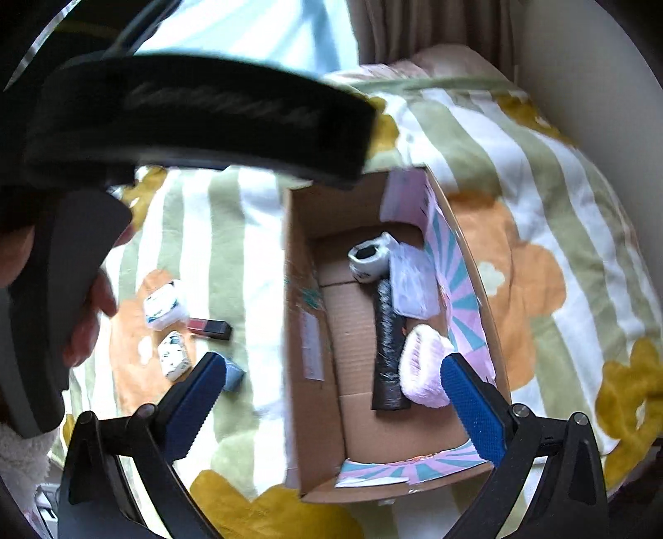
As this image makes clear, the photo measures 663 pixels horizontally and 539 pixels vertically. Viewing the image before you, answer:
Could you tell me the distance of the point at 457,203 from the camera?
0.343 metres

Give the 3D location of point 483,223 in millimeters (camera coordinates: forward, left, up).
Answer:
(327, -229, 89)

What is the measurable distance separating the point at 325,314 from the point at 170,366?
251 millimetres

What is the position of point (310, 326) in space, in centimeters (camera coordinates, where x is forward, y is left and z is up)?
(26.0, 2.2, -4.5)

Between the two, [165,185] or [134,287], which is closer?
[134,287]

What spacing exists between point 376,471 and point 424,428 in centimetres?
7.8

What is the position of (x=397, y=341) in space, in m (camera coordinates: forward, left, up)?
(0.275, -0.075, -0.066)

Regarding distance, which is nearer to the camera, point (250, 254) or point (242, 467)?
point (242, 467)

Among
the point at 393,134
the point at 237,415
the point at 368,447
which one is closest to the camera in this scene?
the point at 368,447

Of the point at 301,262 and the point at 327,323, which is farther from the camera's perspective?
the point at 327,323

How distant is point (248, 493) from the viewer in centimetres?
22.4

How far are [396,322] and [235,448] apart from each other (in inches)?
10.71

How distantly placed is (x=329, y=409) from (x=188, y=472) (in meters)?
0.266

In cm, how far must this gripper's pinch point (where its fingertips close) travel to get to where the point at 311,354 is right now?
12.0

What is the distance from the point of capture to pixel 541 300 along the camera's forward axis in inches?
10.38

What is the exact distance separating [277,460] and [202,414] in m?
0.233

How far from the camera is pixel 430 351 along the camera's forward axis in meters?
0.234

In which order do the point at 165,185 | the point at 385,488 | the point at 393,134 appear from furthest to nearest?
1. the point at 165,185
2. the point at 393,134
3. the point at 385,488

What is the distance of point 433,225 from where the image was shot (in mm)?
283

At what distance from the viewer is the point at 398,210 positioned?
0.329m

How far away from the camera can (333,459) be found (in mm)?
212

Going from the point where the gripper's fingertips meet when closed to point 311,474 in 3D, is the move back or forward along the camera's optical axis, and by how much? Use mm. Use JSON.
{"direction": "forward", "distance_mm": 36}

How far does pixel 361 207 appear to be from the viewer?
0.325 m

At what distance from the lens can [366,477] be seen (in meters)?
0.180

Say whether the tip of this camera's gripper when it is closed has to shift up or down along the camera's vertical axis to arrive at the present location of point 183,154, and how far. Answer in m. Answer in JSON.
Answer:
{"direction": "up", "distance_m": 0.065}

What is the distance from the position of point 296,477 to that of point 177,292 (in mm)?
346

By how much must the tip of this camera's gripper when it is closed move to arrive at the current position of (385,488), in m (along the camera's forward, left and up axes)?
(0.016, -0.040, -0.122)
